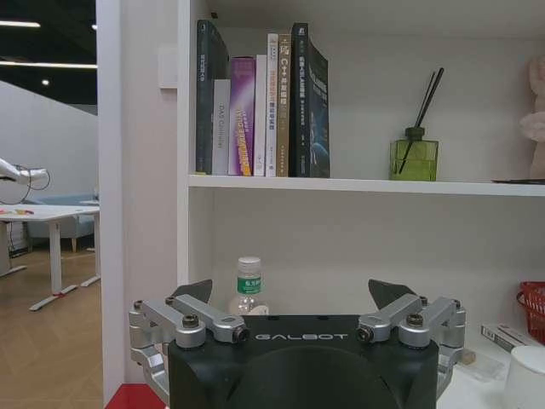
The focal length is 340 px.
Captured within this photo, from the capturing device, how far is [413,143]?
72.3 centimetres

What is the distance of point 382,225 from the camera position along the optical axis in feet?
2.551

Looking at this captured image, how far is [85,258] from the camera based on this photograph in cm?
430.1

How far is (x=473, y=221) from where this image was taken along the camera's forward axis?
780 millimetres

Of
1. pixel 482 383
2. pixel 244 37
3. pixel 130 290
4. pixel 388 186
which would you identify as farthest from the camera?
pixel 130 290

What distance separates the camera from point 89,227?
4830mm

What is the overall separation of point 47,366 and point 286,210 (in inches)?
77.69

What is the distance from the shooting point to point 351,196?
769mm

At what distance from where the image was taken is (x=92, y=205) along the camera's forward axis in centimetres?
441.1

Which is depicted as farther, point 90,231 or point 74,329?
point 90,231

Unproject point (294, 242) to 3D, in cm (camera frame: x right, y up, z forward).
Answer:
(4.8, -7.6, 77.9)

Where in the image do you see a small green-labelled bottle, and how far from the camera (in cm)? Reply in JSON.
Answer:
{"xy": [249, 285], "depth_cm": 56.7}

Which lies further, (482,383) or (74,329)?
(74,329)

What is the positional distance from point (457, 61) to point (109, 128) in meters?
0.795

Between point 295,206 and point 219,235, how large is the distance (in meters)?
0.187

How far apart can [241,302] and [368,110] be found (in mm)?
499

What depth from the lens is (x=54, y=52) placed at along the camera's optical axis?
1.312m

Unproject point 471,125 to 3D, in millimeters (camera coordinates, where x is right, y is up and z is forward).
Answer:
(452, 192, 759)

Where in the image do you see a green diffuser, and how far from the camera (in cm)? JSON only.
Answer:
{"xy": [415, 157], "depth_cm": 72.6}
